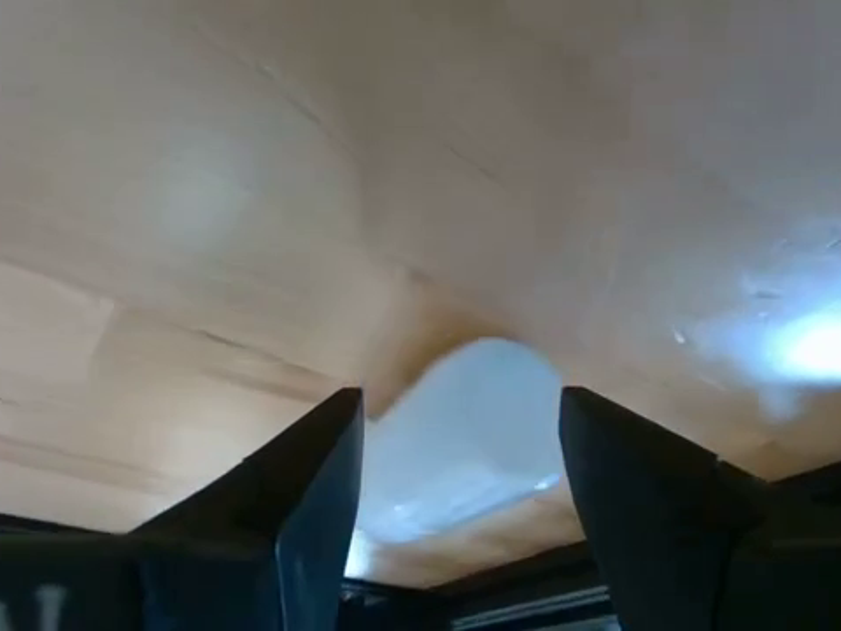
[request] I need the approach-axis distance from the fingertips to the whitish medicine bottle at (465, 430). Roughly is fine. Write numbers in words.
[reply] nineteen millimetres
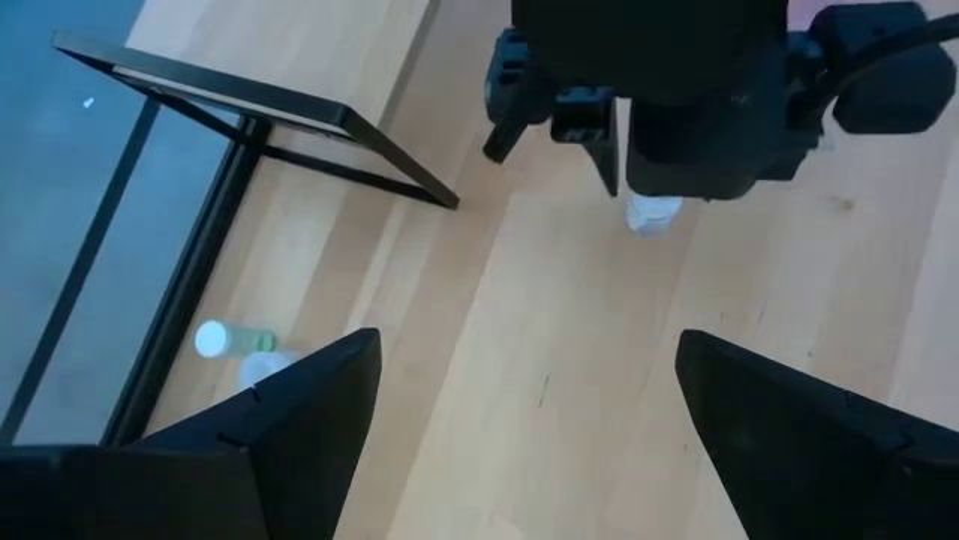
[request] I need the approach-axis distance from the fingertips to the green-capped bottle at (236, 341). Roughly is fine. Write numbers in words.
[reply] two hundred thirty millimetres
